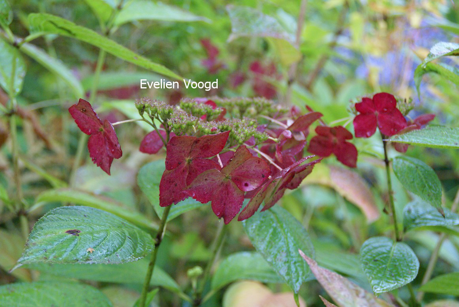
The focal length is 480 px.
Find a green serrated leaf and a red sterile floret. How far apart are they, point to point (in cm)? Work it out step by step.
Green serrated leaf: pixel (91, 39), depth ≈ 28.7 cm
Red sterile floret: pixel (230, 183), depth ≈ 23.7 cm
Difference in the image plane ≈ 11.8 cm
Depth difference = 28.7 − 23.7 = 5.0 cm
Total distance = √(difference in the image plane² + depth difference²) = √(11.8² + 5.0²) = 12.8 cm
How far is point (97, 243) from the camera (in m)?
0.219
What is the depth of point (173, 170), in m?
0.233
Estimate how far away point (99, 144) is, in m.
0.251
